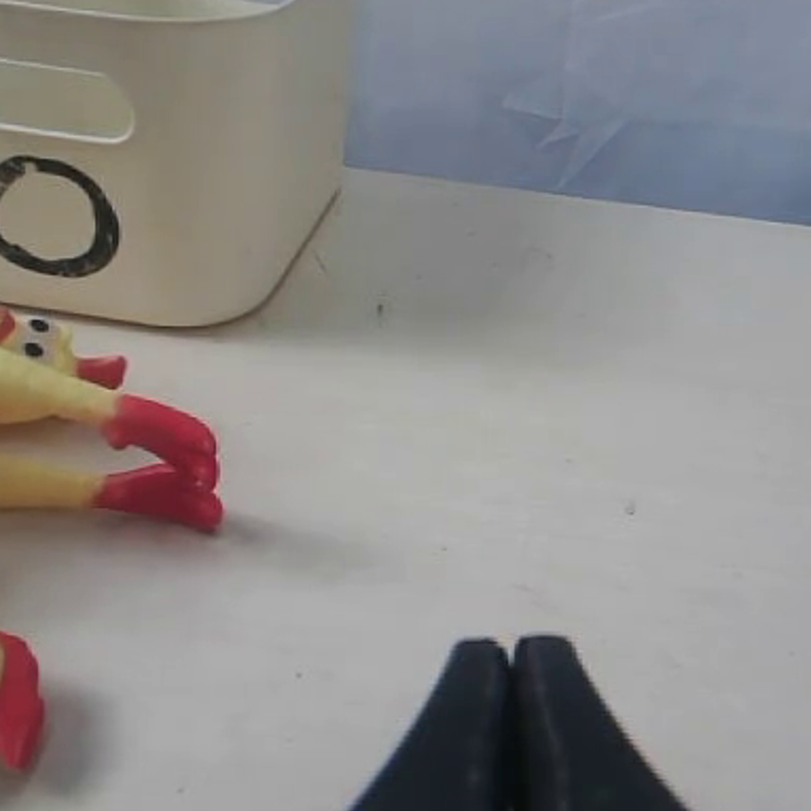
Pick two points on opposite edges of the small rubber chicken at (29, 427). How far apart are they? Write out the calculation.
True span ≈ 7.0 cm
Edges: (29, 322), (29, 507)
Span in the image = 507 - 322 = 185 px
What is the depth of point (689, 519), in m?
0.42
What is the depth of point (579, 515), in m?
0.41
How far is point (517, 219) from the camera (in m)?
0.64
